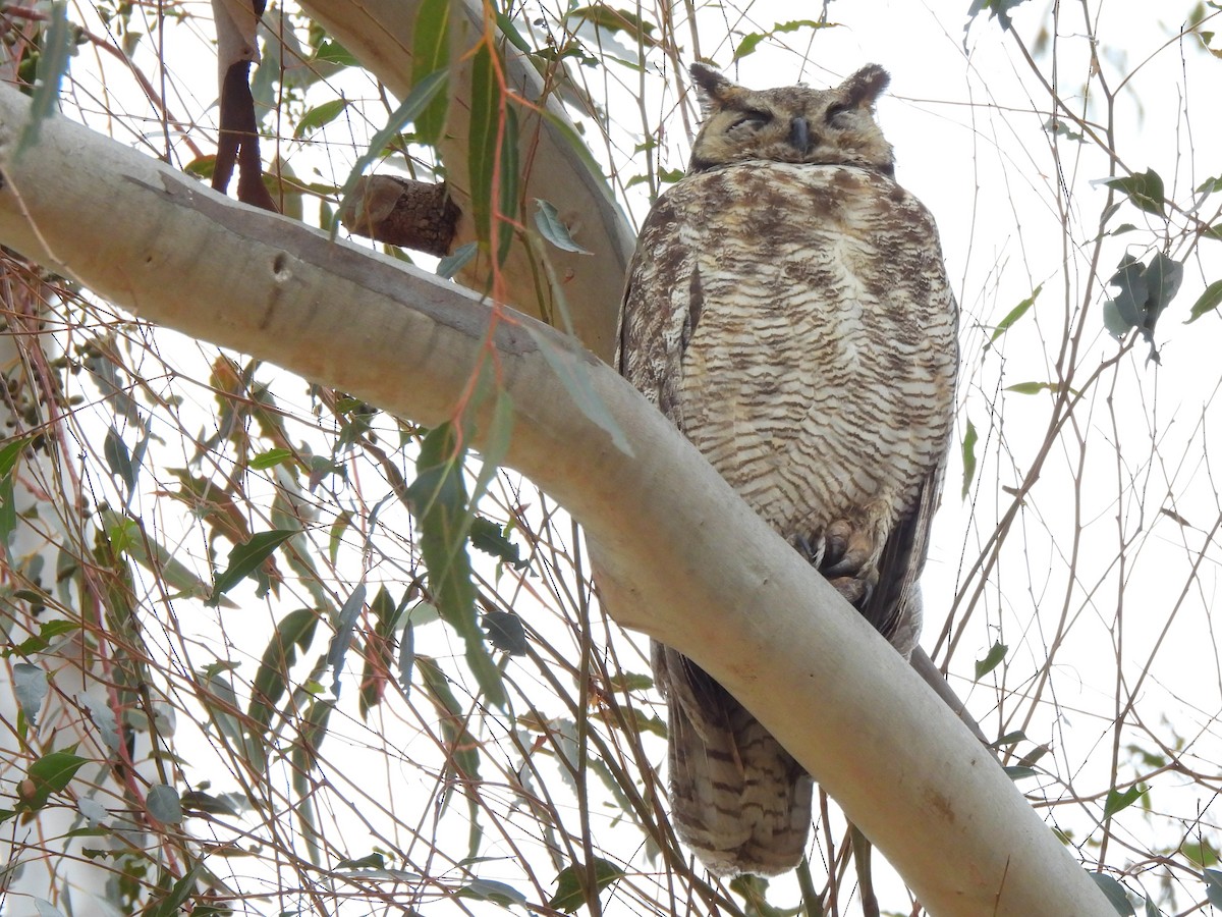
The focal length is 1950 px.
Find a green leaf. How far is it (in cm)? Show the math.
Position in the image: (451, 548)
Edges: (429, 433), (490, 702)
Size in pixels = √((490 − 429)² + (702 − 433)²) = 276 px
True size ≈ 16.0 cm
Distance from the camera = focal length × true size / size in pixels = 1950 × 16.0 / 276 = 113.0 cm
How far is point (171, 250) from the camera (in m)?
1.20
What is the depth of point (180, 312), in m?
1.22
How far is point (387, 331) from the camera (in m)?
1.25
